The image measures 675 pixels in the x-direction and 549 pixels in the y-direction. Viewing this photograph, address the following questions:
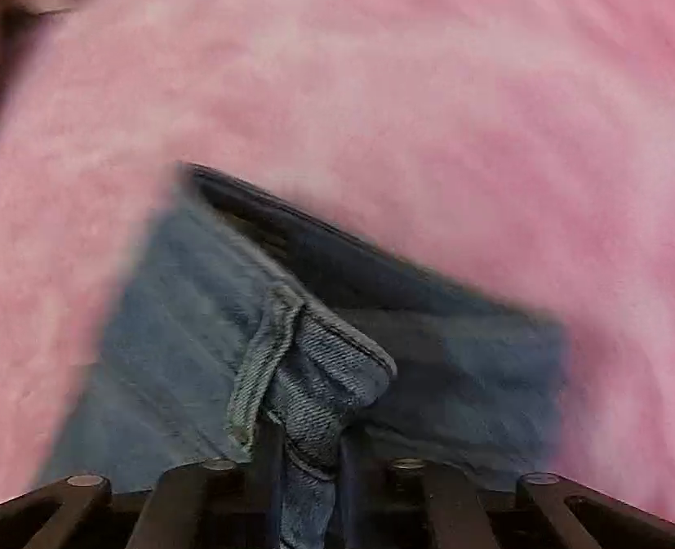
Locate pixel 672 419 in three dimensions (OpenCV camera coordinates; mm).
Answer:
(92, 39, 146)

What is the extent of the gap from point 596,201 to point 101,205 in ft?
1.13

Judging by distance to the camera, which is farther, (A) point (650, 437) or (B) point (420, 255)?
(B) point (420, 255)

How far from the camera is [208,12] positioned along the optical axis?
0.40 m

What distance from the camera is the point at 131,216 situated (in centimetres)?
38.0

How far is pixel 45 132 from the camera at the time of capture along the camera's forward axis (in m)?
0.55

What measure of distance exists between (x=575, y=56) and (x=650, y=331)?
103mm

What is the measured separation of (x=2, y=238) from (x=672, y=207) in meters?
0.57

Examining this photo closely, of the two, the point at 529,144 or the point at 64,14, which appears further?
the point at 64,14

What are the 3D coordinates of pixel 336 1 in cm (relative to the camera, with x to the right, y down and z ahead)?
(0.1, -14.7, 30.4)

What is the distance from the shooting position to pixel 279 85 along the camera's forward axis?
314mm

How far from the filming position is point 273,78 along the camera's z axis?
31.8 cm

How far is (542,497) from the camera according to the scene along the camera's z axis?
0.08m

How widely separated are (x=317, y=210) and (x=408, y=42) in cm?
8.6

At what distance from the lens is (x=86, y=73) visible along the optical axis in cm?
52.7

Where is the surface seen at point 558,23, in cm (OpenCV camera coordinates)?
(8.4, -9.5, 20.6)

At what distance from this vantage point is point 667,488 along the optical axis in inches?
5.52

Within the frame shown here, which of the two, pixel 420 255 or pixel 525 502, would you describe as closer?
pixel 525 502

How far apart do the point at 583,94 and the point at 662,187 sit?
0.05 m

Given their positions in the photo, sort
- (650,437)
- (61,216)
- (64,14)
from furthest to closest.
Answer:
(64,14) > (61,216) > (650,437)

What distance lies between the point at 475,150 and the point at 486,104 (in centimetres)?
2.0

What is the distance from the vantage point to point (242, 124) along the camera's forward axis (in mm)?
324

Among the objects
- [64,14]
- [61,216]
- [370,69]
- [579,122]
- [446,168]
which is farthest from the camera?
[64,14]
